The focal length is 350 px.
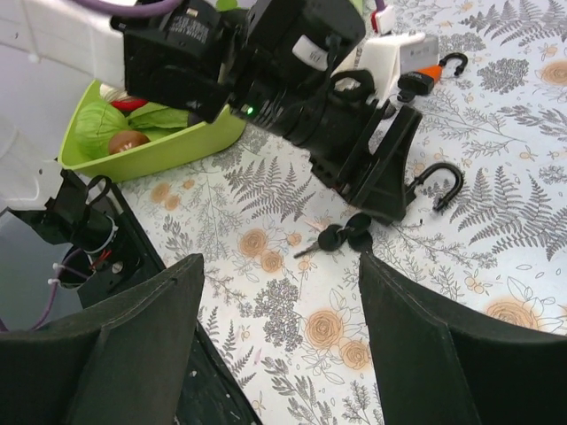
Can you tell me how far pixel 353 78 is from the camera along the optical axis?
0.301 meters

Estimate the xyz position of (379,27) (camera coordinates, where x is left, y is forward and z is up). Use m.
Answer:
(-0.086, 0.312, 0.171)

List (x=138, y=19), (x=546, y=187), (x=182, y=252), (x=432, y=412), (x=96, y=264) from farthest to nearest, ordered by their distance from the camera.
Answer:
(x=96, y=264) > (x=182, y=252) > (x=546, y=187) > (x=138, y=19) > (x=432, y=412)

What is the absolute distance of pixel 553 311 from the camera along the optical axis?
302 millimetres

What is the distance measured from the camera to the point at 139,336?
8.4 cm

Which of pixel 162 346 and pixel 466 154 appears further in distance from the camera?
pixel 466 154

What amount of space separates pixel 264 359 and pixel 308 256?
4.95 inches

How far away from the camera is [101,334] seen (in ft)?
0.221

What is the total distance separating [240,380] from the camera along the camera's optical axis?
373 millimetres

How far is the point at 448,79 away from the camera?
1.538ft

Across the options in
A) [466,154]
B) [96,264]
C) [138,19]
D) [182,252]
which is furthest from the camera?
[96,264]

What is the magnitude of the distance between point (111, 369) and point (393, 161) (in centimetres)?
29.8

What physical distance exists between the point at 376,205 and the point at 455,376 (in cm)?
28.6

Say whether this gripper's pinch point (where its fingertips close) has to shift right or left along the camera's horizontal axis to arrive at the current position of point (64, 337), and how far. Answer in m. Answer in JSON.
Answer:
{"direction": "left", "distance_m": 0.036}

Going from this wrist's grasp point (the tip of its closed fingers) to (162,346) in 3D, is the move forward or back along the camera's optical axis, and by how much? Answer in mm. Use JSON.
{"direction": "back", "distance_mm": 50}

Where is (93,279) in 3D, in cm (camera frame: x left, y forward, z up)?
(29.3, 53.1, -9.7)

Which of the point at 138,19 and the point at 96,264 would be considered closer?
the point at 138,19

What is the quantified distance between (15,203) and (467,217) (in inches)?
20.54

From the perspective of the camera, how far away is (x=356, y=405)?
1.057 feet

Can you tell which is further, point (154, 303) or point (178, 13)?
point (178, 13)

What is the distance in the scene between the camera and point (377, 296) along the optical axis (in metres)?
0.119

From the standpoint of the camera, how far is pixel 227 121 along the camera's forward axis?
20.05 inches

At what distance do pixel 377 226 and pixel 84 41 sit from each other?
0.324m

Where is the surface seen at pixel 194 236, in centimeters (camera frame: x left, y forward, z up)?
(12.8, 49.9, -2.9)

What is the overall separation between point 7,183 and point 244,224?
0.279 m

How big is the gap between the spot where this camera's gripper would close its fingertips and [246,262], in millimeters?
302

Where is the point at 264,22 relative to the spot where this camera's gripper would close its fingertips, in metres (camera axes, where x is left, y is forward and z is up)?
(0.011, 0.077, 0.146)
